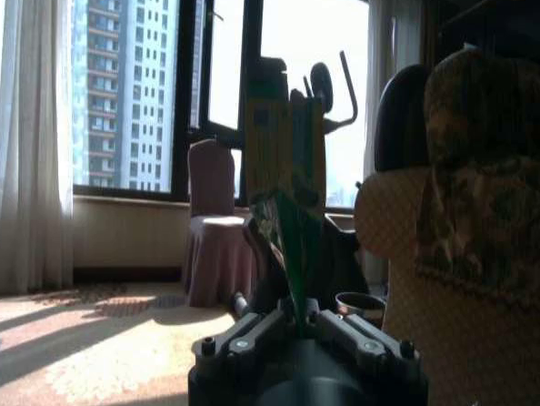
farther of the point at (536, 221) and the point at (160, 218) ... the point at (160, 218)
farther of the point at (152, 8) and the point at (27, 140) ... the point at (152, 8)
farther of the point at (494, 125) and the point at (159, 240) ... the point at (159, 240)
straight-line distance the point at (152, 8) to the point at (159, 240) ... 142 centimeters
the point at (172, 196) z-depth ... 252 centimeters
